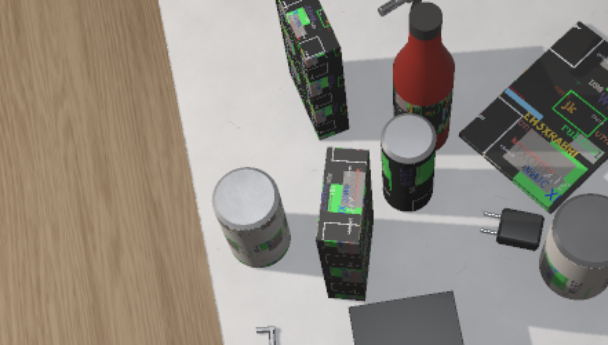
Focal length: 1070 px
For the charger at (517, 228) versus the spot at pixel (105, 177), the deeper object is the spot at pixel (105, 177).
From the viewpoint of this photo, the bottle at (425, 72) is 101.8 cm away.
The camera sees the can at (408, 162) at a depth of 102.0 cm.
distance from the can at (408, 162) to the bottle at (425, 72) is roughly 8.6 cm
